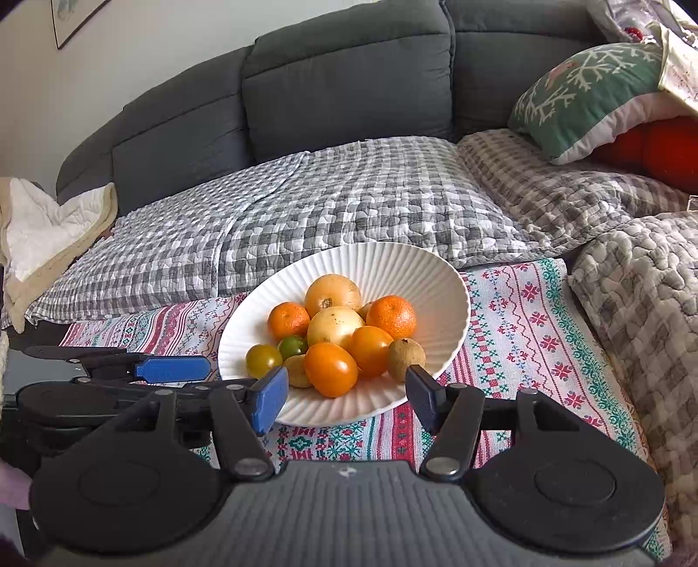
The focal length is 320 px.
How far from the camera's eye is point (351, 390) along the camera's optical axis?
21.5 cm

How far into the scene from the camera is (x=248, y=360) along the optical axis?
9.14 inches

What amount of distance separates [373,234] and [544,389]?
230mm

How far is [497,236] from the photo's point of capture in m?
0.29

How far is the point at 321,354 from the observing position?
0.21m

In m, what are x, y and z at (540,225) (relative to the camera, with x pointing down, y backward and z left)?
(-0.074, -0.293, -0.205)

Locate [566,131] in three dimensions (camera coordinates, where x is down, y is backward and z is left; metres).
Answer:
(-0.204, -0.295, -0.273)

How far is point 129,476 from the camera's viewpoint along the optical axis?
45mm

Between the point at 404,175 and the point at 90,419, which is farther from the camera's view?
the point at 404,175

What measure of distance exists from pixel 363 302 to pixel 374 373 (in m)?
0.10

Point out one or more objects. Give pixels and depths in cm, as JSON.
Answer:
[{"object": "grey-and-white checked quilt", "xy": [349, 204], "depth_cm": 38.6}, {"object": "dark grey fabric sofa", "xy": [349, 83], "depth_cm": 65.7}]

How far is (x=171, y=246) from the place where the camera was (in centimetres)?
43.1

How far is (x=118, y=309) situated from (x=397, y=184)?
472mm

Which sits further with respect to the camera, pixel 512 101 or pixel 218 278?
pixel 512 101

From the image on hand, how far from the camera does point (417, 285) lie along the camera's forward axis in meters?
0.28

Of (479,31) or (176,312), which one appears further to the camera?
(479,31)

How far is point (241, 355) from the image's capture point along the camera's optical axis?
0.26m

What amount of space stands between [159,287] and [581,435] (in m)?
0.47
